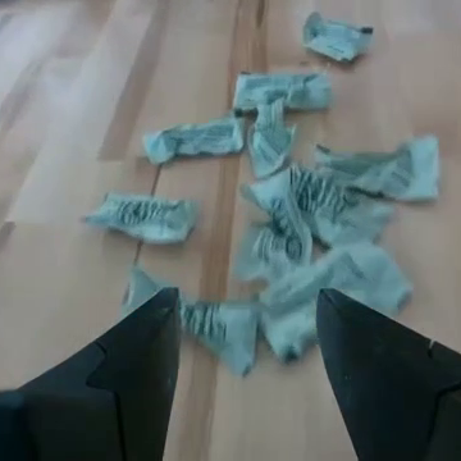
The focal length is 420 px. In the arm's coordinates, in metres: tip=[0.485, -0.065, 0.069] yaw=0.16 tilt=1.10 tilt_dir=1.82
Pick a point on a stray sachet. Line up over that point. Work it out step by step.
Stray sachet: pixel (159, 219)
Going straight down, the gripper lands at: (265, 385)
Gap right in the picture: about -0.042 m
Gap up in the picture: about 0.076 m
Picture right, in the arm's axes = (cos(yaw), sin(yaw)) = (cos(0.16), sin(0.16)) = (0.987, 0.159)
Picture up, in the arm's axes = (-sin(yaw), cos(yaw)) = (-0.159, 0.987)
Move = gap right * picture right + gap up * picture up = -0.042 * (0.987, 0.159) + 0.076 * (-0.159, 0.987) = (-0.054, 0.068) m
New position = tip + move = (0.485, -0.065) + (-0.054, 0.068) = (0.431, 0.003) m
Length of the move = sqrt((-0.054)^2 + 0.068^2) = 0.087 m
Lined up to begin with (within 0.02 m)? 0.087 >= 0.02, so no
